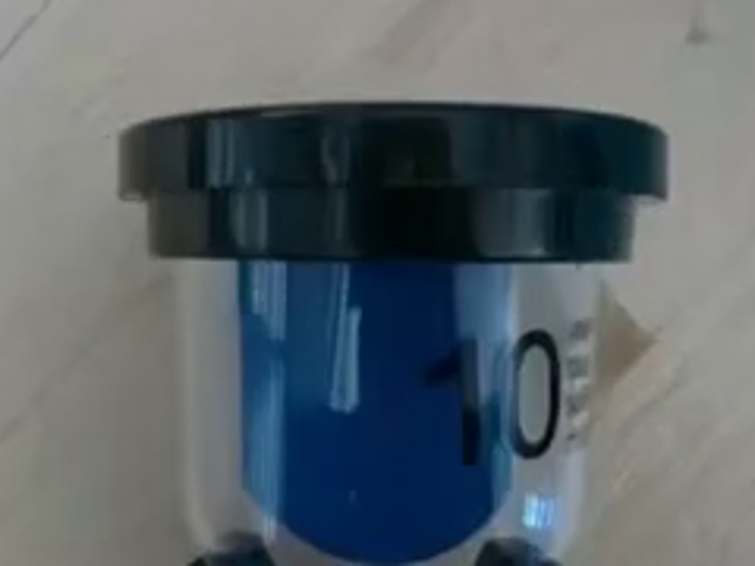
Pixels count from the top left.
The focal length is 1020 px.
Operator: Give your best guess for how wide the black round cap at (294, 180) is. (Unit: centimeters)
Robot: about 1.1 cm
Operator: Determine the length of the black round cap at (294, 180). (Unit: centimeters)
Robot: about 4.6 cm
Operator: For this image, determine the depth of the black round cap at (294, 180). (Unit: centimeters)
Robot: about 7.7 cm
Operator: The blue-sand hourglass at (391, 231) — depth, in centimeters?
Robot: about 7.7 cm
